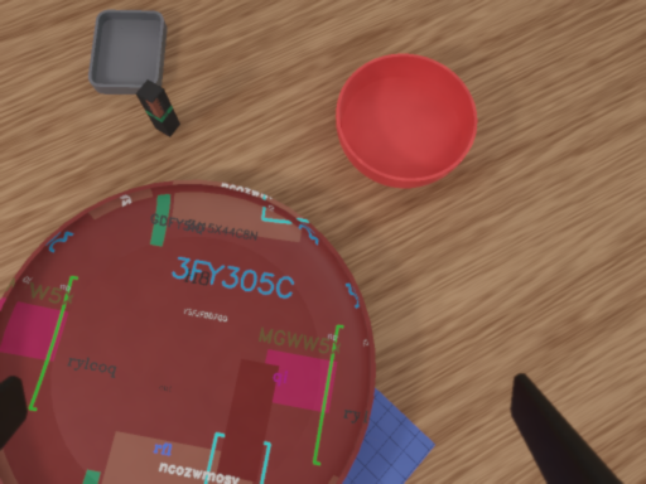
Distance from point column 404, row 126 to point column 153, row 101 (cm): 19.5
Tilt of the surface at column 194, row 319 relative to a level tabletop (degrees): 0
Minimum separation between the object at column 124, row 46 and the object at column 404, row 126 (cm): 14.7
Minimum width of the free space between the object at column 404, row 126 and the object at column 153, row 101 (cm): 12.5
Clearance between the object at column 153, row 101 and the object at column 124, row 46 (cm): 2.3
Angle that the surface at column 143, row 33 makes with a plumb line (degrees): 90
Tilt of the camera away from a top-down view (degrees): 16
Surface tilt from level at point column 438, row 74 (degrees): 84
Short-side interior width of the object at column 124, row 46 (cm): 5.1
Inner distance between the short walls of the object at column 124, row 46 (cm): 6.8
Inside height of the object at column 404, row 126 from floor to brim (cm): 2.4
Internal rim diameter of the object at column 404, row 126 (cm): 10.4
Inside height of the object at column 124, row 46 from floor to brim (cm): 0.9
